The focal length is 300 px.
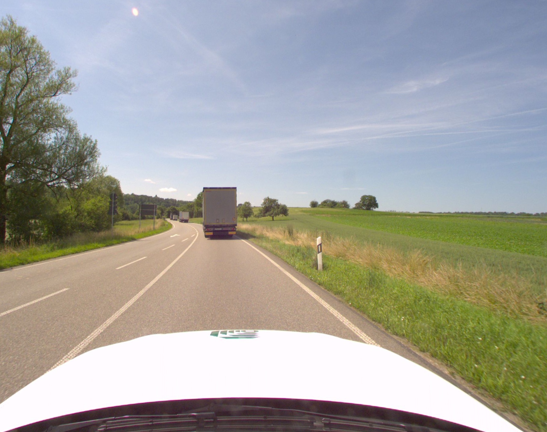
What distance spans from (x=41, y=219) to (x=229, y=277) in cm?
2204

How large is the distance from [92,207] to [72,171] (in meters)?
7.47

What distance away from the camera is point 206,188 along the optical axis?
70.2 feet

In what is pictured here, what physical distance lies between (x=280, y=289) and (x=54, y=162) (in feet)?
76.6

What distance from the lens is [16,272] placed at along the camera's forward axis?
813 cm

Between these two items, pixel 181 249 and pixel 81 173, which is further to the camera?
pixel 81 173

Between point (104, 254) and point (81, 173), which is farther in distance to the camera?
point (81, 173)

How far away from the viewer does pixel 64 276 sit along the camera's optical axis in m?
7.50

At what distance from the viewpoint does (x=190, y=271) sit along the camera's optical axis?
27.8 feet

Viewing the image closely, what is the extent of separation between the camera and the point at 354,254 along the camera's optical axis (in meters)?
9.64

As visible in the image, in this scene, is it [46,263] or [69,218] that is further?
[69,218]

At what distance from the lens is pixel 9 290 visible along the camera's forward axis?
233 inches

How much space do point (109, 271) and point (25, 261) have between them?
4795mm

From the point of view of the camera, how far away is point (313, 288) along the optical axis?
6.69 meters

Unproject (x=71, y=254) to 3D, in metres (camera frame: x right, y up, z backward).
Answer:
(-9.80, -1.85, -13.10)

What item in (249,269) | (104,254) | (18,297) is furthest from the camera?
(104,254)

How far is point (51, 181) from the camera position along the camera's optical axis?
21650 millimetres

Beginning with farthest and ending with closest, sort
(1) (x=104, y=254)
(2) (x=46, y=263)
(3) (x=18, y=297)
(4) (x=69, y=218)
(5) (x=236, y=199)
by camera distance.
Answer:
(4) (x=69, y=218)
(5) (x=236, y=199)
(1) (x=104, y=254)
(2) (x=46, y=263)
(3) (x=18, y=297)

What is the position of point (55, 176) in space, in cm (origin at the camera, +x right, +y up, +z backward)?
(-1687, 300, -2073)

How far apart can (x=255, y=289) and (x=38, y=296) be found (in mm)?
4520

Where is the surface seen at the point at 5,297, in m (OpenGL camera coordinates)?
(-5.45, -1.65, -5.29)

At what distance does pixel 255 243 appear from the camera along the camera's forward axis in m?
18.9

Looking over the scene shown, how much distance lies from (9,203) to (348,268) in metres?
23.0
